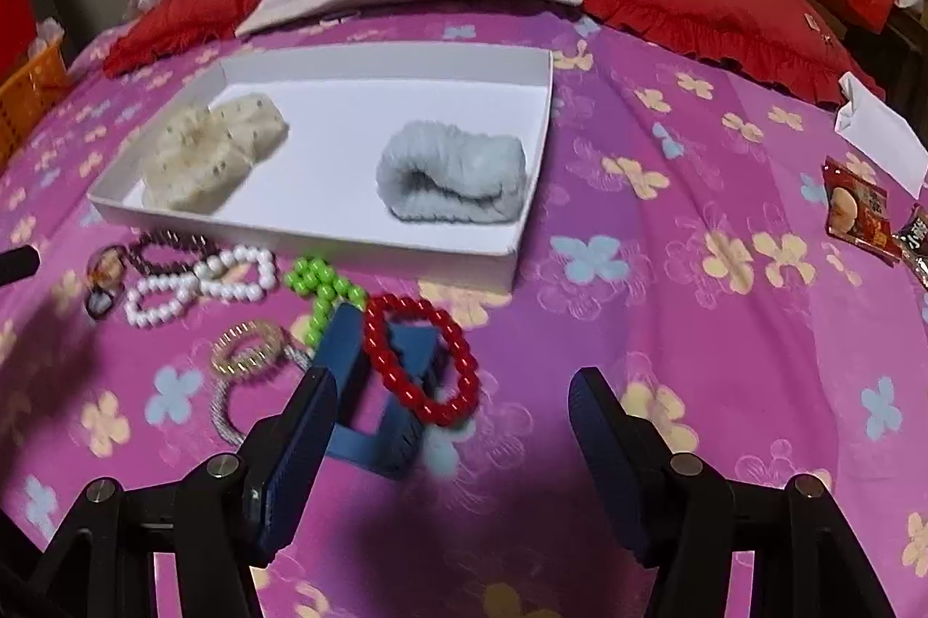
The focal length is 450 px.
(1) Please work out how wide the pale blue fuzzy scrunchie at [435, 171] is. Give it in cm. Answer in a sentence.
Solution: The pale blue fuzzy scrunchie at [435, 171] is roughly 5.4cm across.
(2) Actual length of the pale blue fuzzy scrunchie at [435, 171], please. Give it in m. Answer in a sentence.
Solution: Measured along its longest side, the pale blue fuzzy scrunchie at [435, 171] is about 0.079m.
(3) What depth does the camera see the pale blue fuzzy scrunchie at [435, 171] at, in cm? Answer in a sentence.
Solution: The distance from the camera to the pale blue fuzzy scrunchie at [435, 171] is 22.9cm.
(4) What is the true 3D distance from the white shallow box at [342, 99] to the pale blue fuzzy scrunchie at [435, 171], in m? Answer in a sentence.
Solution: The Euclidean distance from the white shallow box at [342, 99] to the pale blue fuzzy scrunchie at [435, 171] measures 0.173m.
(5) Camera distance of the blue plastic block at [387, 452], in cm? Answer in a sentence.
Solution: From where the picture was taken, the blue plastic block at [387, 452] is about 15.3cm away.
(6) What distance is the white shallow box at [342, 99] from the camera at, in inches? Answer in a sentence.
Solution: The camera is separated from the white shallow box at [342, 99] by 13.9in.
